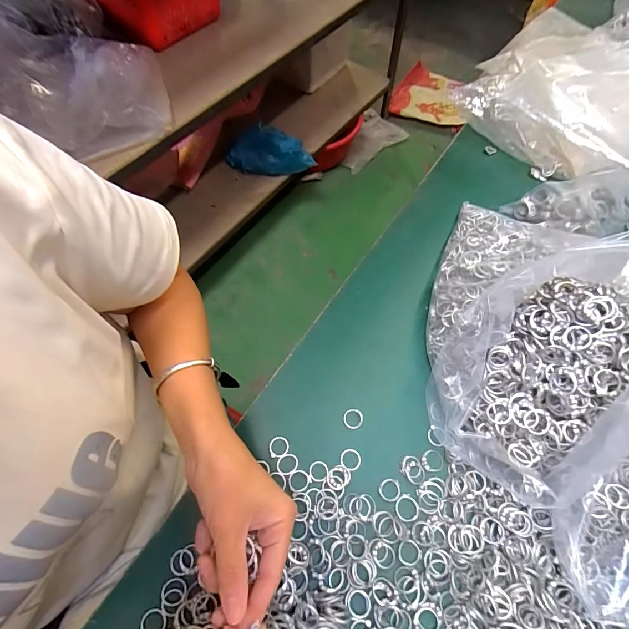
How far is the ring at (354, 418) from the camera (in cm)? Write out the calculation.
Edge pixels: (352, 408), (352, 430)
Physical size ≈ 2.3 cm
Apparent size = 430 - 408 = 22 px
Focal length ≈ 360 px
Distance from the camera = focal length * physical size / apparent size = 360 * 2.3 / 22 = 37.6 cm
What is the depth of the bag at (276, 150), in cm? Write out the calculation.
Edge pixels: (227, 153), (316, 164)
Physical size ≈ 29.6 cm
Apparent size = sqrt((316 - 227)^2 + (164 - 153)^2) = 90 px
Distance from the camera = focal length * physical size / apparent size = 360 * 29.6 / 90 = 118.4 cm
